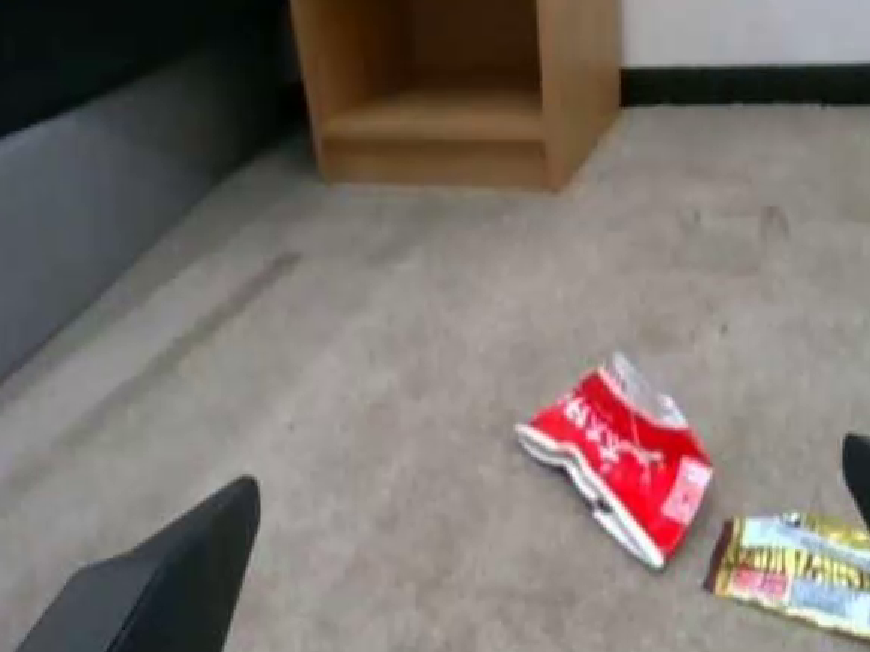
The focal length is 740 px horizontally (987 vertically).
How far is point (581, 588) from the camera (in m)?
0.490
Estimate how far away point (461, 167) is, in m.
1.058
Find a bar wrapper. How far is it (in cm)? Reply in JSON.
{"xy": [811, 569], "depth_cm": 46.3}
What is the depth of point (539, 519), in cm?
54.3
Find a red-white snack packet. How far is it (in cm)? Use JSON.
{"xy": [617, 434], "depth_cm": 57.6}
